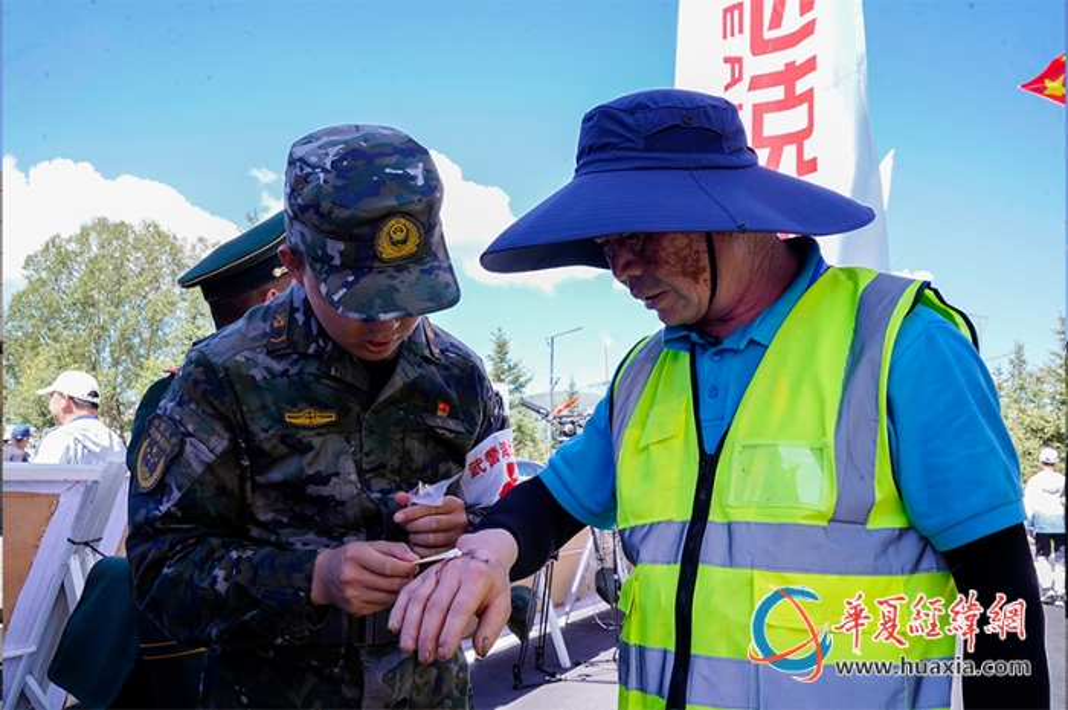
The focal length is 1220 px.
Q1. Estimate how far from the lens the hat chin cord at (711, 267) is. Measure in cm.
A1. about 124.8 centimeters

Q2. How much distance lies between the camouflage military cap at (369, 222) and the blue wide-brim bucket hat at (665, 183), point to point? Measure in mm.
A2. about 339 millimeters

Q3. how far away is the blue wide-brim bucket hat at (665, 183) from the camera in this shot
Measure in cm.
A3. about 121.8 centimeters

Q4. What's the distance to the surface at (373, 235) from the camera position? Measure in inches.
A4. about 53.1 inches

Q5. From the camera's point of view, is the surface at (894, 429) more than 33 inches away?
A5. yes

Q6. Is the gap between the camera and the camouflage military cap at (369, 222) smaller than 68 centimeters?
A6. no

